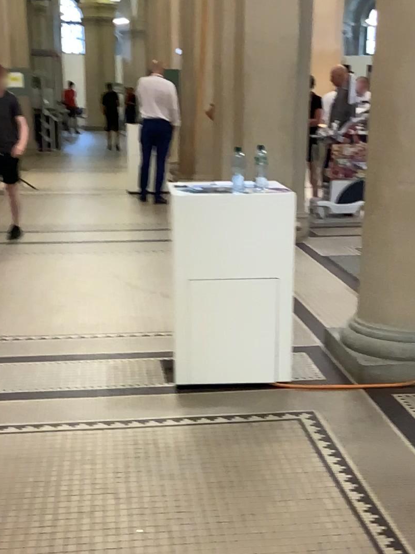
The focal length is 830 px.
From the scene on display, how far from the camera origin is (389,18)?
4058 mm

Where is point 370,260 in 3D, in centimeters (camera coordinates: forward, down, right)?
(441, -9, 85)

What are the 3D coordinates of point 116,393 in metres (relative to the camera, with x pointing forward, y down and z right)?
(4.05, 0.57, -0.45)

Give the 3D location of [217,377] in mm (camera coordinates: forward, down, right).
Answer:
(4164, 504, 51)

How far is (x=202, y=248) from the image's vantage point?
4052 mm

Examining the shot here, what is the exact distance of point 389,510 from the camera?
2.96m

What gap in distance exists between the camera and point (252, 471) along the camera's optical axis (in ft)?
10.7

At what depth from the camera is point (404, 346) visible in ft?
14.2

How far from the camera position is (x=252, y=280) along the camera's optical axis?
4.10 metres

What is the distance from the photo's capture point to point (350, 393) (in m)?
4.14

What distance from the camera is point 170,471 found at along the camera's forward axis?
128 inches

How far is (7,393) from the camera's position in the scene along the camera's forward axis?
13.2ft
